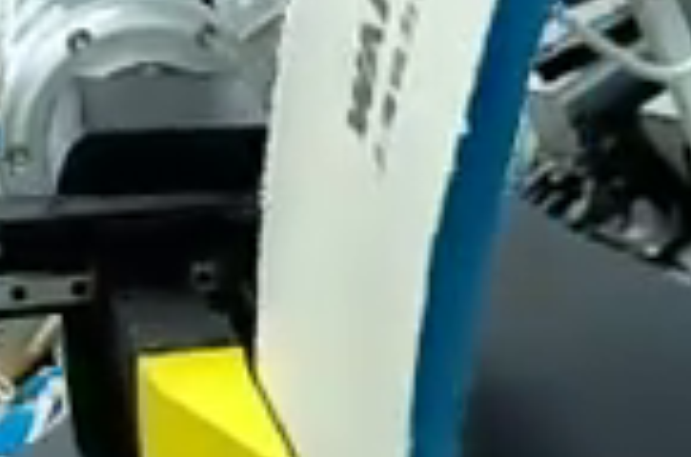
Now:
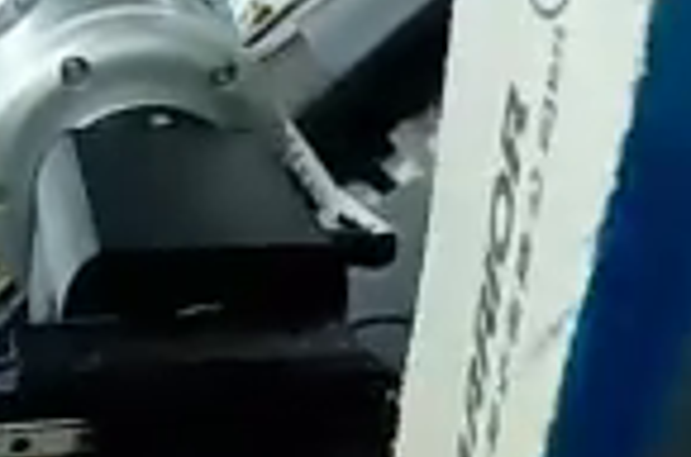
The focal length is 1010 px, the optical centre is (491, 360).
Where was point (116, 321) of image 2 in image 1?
moved
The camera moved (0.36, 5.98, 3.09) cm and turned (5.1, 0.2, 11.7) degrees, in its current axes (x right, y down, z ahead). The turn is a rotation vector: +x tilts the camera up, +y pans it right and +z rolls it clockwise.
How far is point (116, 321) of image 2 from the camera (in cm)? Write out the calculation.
Match in image 1: it moved, so can't triangulate
Estimated depth ≈ 20.0 cm
